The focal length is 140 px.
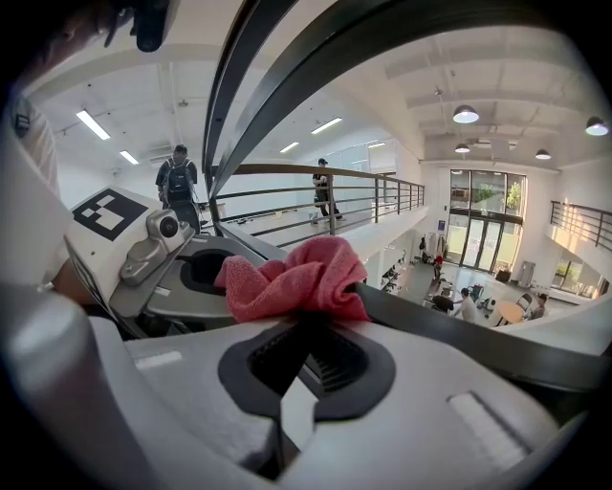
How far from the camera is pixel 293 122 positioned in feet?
13.98

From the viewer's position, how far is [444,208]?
4.76 metres

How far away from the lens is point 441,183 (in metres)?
4.57

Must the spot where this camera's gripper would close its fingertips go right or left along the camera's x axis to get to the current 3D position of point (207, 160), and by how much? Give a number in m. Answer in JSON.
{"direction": "left", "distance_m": 0.486}

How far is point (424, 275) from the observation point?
4.87m

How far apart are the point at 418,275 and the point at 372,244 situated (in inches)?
183.63

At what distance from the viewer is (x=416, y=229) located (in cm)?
585.7

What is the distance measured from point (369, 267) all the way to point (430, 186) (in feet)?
17.88

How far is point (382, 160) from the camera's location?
393.6 cm

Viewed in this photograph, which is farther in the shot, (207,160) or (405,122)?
(405,122)

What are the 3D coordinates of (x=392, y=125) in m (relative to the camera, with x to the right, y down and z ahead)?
(1.730, -2.485, 2.345)

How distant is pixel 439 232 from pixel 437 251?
0.85m

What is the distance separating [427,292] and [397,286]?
2.931ft

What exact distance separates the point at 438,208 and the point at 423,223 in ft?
3.15

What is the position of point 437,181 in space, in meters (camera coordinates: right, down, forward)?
(5.299, -2.567, 4.664)

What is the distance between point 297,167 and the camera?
4.132ft

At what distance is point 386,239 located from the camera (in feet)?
7.96

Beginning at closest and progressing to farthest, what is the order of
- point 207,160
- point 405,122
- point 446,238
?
point 207,160
point 405,122
point 446,238

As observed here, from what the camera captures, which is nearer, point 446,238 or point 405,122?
point 405,122

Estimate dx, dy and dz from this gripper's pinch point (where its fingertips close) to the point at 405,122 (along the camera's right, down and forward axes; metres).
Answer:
(2.614, -3.348, 2.769)

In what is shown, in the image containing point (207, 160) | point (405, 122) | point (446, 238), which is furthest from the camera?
point (446, 238)

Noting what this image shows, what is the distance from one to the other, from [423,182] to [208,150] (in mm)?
7382

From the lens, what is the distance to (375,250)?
2.16 metres

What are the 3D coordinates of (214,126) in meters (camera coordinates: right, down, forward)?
(-0.274, -0.328, 0.300)

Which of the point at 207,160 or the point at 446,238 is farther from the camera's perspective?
the point at 446,238

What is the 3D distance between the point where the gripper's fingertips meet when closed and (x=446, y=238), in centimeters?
764.2
